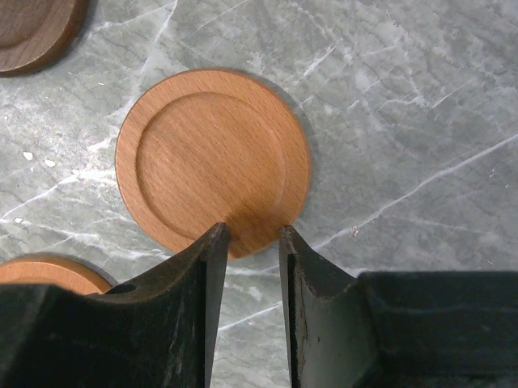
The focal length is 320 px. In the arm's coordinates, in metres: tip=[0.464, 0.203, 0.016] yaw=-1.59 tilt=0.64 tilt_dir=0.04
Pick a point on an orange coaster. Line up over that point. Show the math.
Orange coaster: pixel (60, 271)
Going straight down, the gripper lands at: (259, 224)
Error right in the image ≈ -0.103 m
Error up in the image ≈ -0.027 m
Image right, in the arm's axes = (cos(yaw), sin(yaw)) = (cos(-1.59), sin(-1.59)) = (-0.019, -1.000)
Image up, in the arm's axes = (-sin(yaw), cos(yaw)) = (1.000, -0.019)
Move = error right × image right + error up × image up = -0.103 × (-0.019, -1.000) + (-0.027) × (1.000, -0.019) = (-0.025, 0.104) m
New position = tip + move = (0.464, 0.203) + (-0.025, 0.104) = (0.439, 0.307) m
Length of the move = √((-0.025)² + 0.104²) = 0.107 m
Lined up before the move (within 0.02 m)? 0.107 ≥ 0.02, so no
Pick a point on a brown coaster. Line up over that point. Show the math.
Brown coaster: pixel (211, 151)
Going straight down, the gripper lands at: (259, 224)
Error right in the image ≈ -0.021 m
Error up in the image ≈ 0.036 m
Image right, in the arm's axes = (cos(yaw), sin(yaw)) = (cos(-1.59), sin(-1.59)) = (-0.019, -1.000)
Image up, in the arm's axes = (-sin(yaw), cos(yaw)) = (1.000, -0.019)
Move = error right × image right + error up × image up = -0.021 × (-0.019, -1.000) + 0.036 × (1.000, -0.019) = (0.036, 0.020) m
New position = tip + move = (0.464, 0.203) + (0.036, 0.020) = (0.500, 0.223) m
Length of the move = √(0.036² + 0.020²) = 0.041 m
Lined up before the move (within 0.02 m)? 0.041 ≥ 0.02, so no
